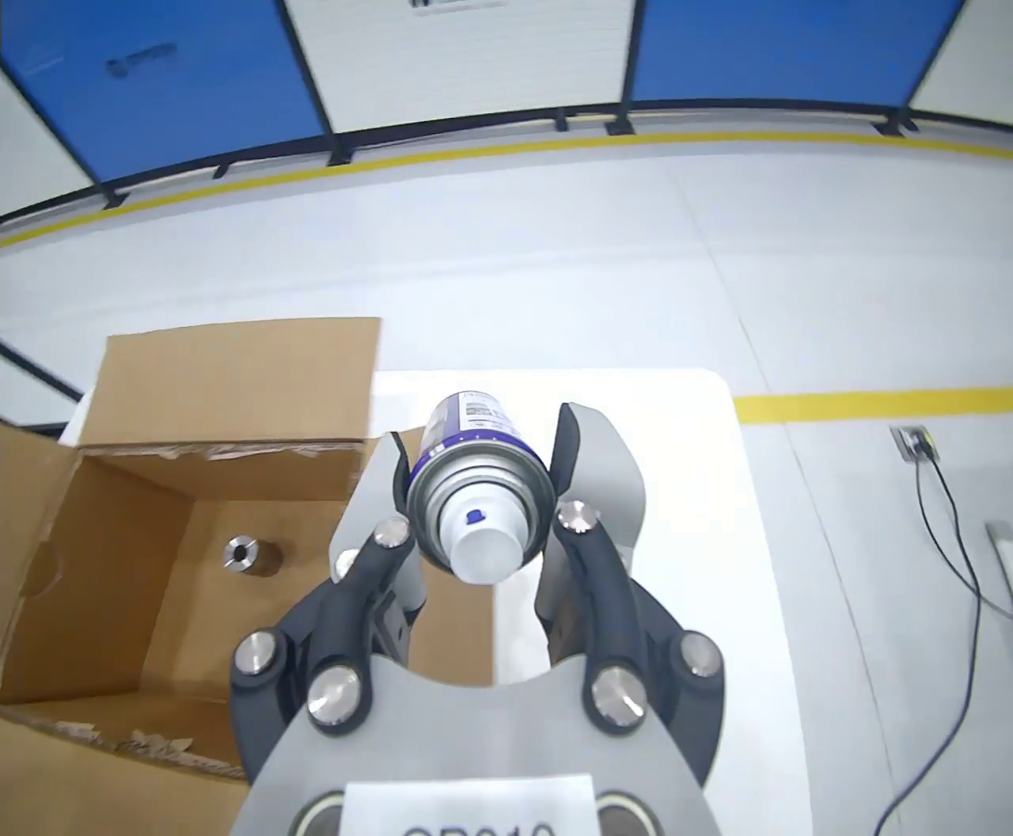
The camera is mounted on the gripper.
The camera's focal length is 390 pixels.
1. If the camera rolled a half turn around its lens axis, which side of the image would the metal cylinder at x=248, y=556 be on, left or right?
Right
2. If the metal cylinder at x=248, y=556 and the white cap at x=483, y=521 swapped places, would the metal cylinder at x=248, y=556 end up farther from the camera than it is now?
No
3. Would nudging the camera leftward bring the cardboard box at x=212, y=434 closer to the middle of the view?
Yes
